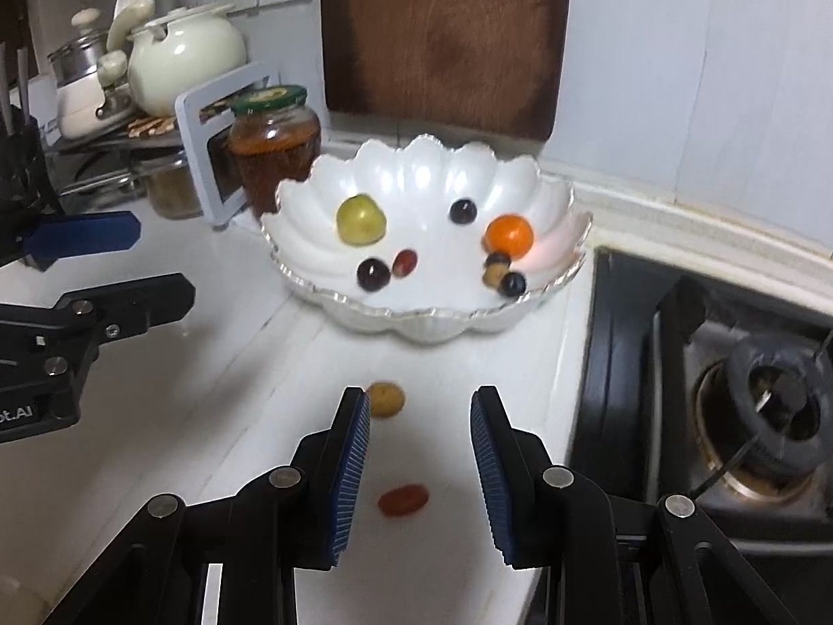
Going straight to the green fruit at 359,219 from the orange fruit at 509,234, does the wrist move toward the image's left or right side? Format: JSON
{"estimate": "left"}
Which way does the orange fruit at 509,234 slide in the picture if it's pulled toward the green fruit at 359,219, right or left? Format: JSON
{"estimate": "left"}
